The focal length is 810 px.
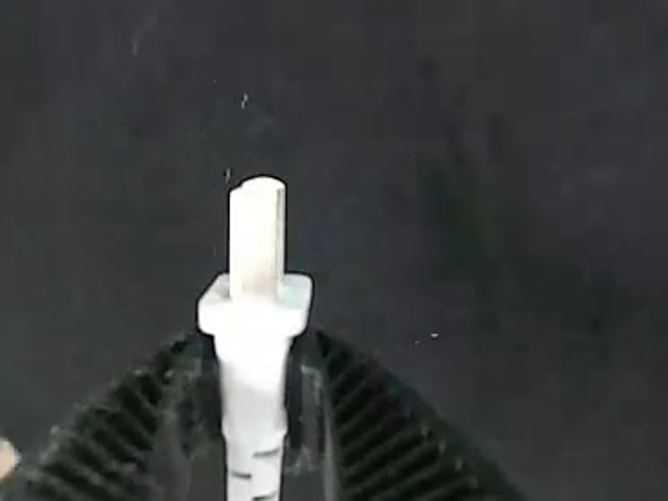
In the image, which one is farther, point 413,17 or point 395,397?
point 413,17

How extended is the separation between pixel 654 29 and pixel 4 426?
0.187 meters

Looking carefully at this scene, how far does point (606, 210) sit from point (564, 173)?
0.013 metres

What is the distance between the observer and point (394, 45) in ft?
0.541

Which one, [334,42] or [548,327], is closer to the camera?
[334,42]

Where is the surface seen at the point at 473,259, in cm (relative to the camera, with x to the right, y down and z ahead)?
(3.2, 0.2, 18.8)

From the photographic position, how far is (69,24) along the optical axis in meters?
0.166

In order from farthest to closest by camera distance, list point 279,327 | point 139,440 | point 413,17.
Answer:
point 413,17 > point 279,327 > point 139,440

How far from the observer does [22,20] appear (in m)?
0.166

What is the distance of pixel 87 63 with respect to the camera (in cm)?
17.0

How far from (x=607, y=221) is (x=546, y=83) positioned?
0.035m

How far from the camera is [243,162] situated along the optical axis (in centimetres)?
17.9

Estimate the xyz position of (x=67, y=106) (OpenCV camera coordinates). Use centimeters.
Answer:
(-5.8, -3.1, 17.5)

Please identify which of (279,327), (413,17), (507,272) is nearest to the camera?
(279,327)

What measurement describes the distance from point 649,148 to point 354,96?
0.202 ft

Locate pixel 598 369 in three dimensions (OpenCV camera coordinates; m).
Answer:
(0.064, 0.029, 0.202)

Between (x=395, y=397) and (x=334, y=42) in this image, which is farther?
(x=334, y=42)

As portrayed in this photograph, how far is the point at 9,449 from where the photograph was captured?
0.225 meters

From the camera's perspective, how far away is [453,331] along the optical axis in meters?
0.199

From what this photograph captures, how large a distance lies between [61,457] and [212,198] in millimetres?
94

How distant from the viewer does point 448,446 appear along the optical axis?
104 millimetres

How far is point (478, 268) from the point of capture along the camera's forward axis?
0.189 meters
